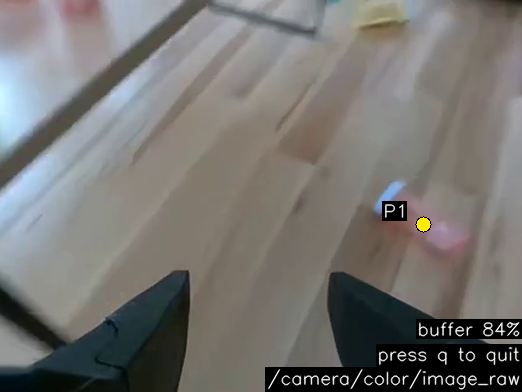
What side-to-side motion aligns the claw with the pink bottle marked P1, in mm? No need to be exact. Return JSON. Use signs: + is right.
{"right_mm": 131}
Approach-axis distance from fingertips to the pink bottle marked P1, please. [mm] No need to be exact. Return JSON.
{"result_mm": 175}
